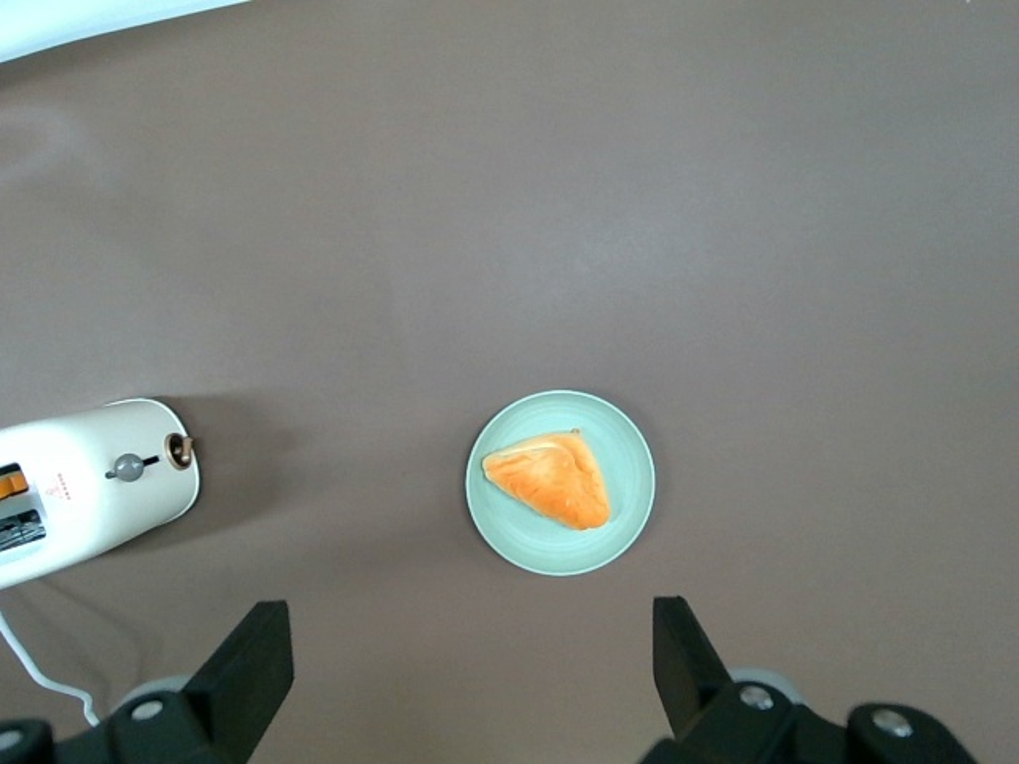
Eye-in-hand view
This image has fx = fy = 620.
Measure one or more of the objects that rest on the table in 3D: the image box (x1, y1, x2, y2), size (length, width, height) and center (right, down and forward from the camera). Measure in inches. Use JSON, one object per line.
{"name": "light green plate", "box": [465, 390, 654, 576], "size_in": [7.7, 7.6, 0.8], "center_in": [2.1, 4.3, 26.0]}

